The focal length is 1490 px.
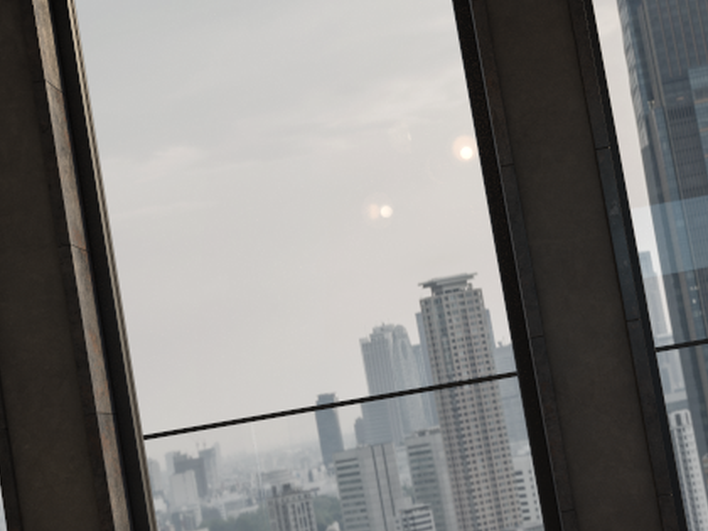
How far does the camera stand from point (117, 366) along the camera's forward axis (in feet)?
18.0

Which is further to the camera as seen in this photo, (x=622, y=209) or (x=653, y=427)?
(x=622, y=209)

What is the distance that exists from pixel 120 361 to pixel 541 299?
5.14ft

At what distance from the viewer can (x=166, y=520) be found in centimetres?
544

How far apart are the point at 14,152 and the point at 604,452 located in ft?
7.67

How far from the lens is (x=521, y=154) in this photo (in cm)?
518

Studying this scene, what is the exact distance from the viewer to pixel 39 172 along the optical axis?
17.6 ft

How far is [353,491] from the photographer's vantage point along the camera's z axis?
538cm

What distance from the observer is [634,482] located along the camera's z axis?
502 centimetres

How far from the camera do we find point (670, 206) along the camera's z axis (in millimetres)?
5376

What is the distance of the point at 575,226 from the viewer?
16.8ft

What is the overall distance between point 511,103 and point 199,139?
1187mm

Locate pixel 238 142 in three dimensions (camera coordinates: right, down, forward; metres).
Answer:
(-0.43, -0.45, 5.57)

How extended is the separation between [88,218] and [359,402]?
1215 millimetres

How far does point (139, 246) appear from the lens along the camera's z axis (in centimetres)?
556

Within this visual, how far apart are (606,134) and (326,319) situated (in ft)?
3.97

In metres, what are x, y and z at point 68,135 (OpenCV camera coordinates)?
(-1.05, -0.47, 5.53)

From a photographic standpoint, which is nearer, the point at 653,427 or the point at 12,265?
the point at 653,427

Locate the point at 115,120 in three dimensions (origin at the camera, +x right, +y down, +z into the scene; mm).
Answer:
(-890, -538, 5628)

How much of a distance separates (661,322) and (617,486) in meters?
0.66

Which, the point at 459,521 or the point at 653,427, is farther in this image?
the point at 459,521
